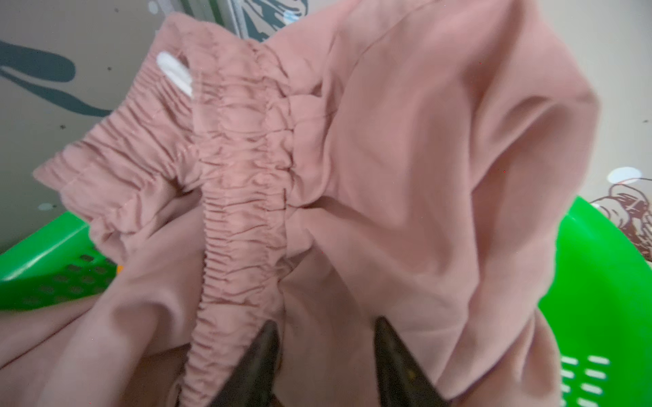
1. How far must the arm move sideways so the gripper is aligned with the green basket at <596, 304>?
Close to 5.8 in to the right.
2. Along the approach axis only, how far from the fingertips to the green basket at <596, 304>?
0.9 in.
